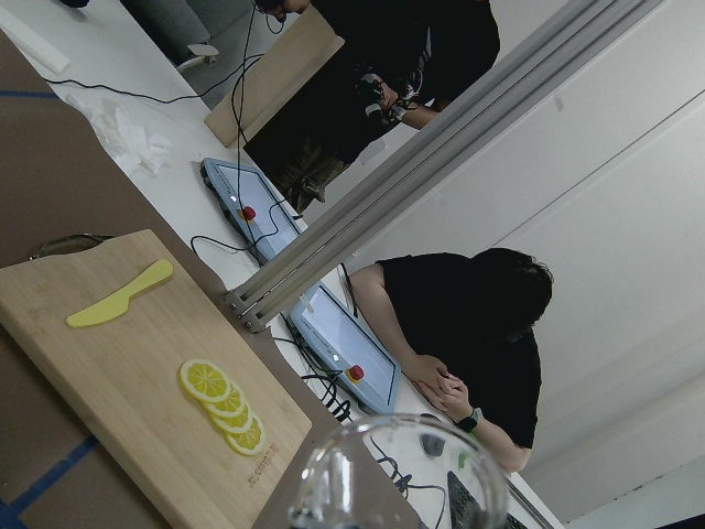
The distance between the camera and point (671, 408) comes out to 2.2m.
The distance between the camera and point (270, 358) comes out to 0.7m.
The distance between the camera and point (397, 271) comes out to 1.3m.
The distance between the camera and point (415, 293) comes out to 1.3m.
